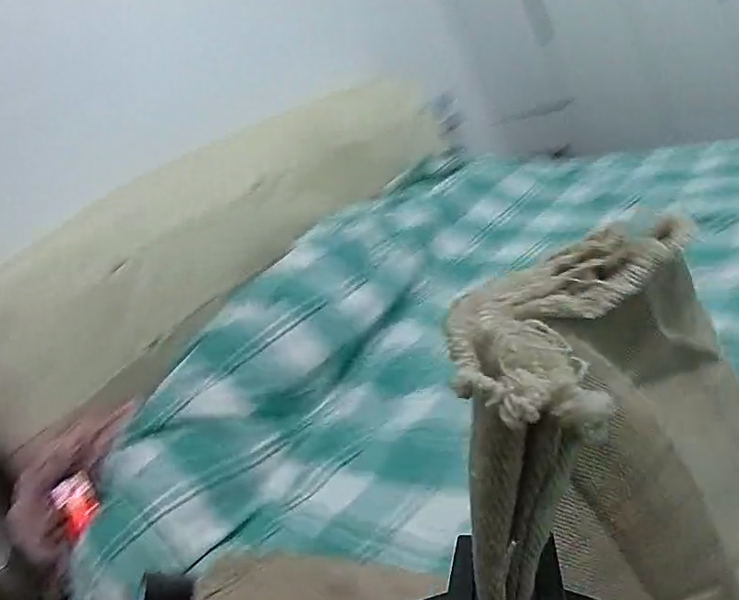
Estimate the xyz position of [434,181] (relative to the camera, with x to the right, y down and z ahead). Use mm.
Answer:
(175, -338, 1604)

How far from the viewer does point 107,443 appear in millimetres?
954

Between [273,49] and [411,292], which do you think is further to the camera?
[273,49]

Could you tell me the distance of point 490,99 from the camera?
2533 mm

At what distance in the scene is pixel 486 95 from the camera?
99.71 inches

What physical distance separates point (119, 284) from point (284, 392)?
0.561m

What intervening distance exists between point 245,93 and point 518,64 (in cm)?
129.4

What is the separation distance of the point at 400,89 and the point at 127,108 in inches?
35.80

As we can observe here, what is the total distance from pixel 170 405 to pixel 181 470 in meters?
0.149

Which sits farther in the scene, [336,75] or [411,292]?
[336,75]

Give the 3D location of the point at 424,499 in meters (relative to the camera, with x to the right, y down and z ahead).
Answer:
(0.059, 0.228, 0.625)

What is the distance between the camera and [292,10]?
1.809m

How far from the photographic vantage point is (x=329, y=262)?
3.653 ft

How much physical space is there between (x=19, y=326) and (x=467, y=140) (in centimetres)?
190.1

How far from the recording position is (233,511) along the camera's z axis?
73.0 centimetres

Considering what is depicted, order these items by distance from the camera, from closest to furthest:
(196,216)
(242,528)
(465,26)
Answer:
(242,528), (196,216), (465,26)

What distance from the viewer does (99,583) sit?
609 mm

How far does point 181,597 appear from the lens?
273 mm

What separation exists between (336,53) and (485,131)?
2.882 feet

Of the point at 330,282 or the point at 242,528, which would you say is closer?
the point at 242,528

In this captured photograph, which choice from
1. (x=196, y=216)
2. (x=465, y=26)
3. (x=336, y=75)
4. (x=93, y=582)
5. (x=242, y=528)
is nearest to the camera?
(x=93, y=582)

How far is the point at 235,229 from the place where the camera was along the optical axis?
53.64 inches

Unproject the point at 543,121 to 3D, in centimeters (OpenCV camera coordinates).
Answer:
(74.0, -83.0, 242.2)
